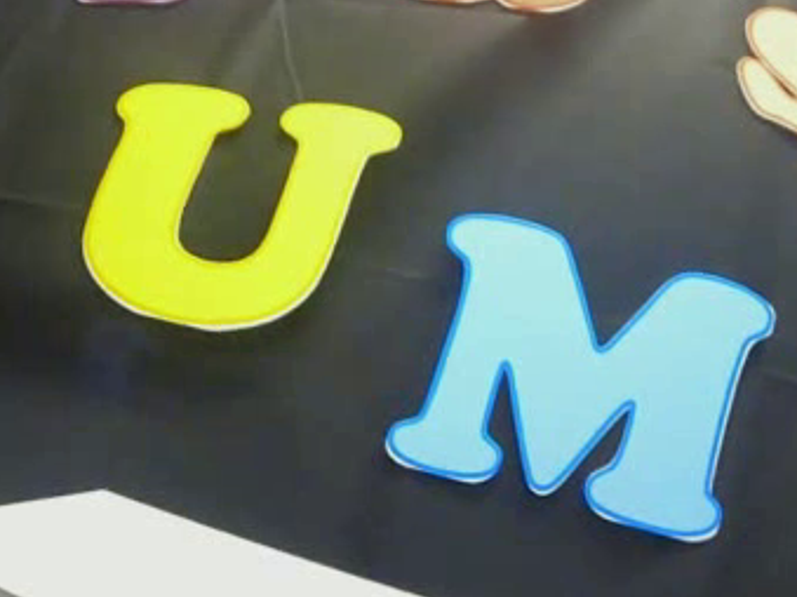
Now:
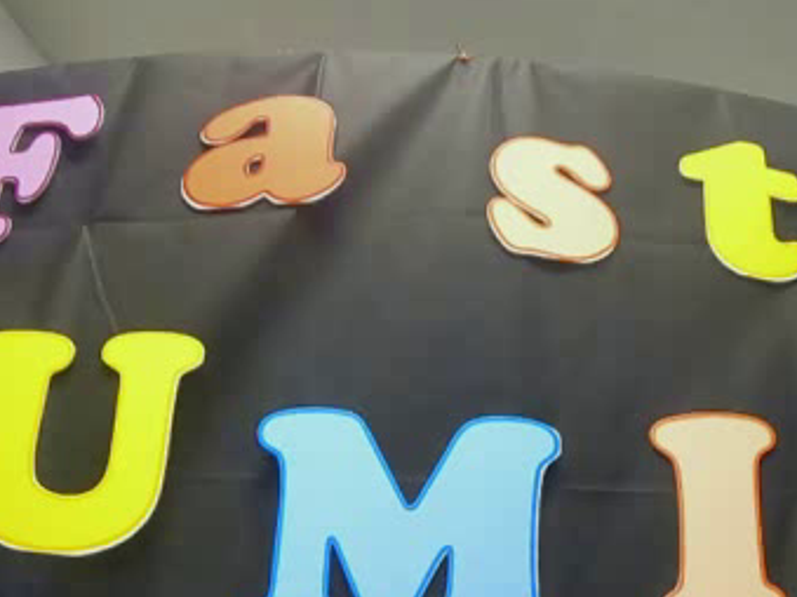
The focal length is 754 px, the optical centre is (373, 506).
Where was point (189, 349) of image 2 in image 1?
[383, 129]
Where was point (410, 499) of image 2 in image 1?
[601, 340]
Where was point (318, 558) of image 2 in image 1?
[486, 382]
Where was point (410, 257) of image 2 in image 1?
[645, 92]
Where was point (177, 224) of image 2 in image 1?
[387, 8]
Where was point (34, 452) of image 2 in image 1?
[181, 211]
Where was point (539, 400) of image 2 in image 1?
[758, 272]
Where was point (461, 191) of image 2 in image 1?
[711, 42]
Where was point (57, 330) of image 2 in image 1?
[232, 90]
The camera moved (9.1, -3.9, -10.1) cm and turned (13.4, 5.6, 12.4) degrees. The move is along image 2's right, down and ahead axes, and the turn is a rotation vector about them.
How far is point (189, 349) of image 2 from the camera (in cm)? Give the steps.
Same point in image 1: (383, 129)
Lens distortion: too large to triangulate
Depth ≈ 92.3 cm
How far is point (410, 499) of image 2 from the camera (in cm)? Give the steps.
Same point in image 1: (601, 340)
Lens distortion: too large to triangulate
Depth ≈ 87.0 cm
